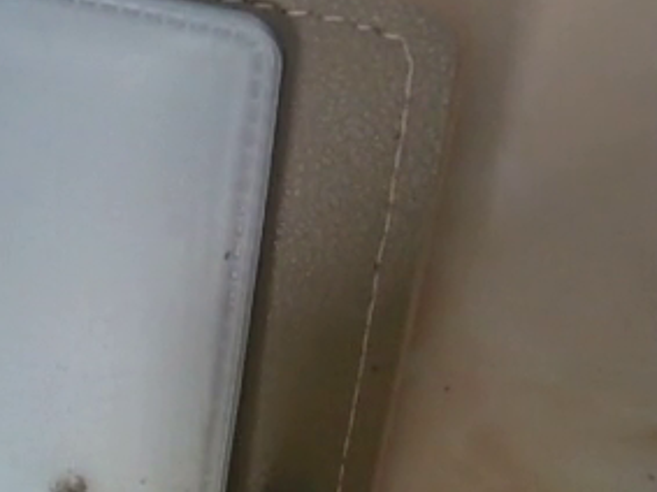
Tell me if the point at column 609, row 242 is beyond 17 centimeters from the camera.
nope
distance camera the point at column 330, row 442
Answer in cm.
8.9 centimeters
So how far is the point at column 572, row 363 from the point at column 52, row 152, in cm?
5.1 centimeters
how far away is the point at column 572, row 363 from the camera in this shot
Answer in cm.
8.3 centimeters
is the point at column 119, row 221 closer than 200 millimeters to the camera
yep
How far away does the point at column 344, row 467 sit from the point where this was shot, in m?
0.090 meters
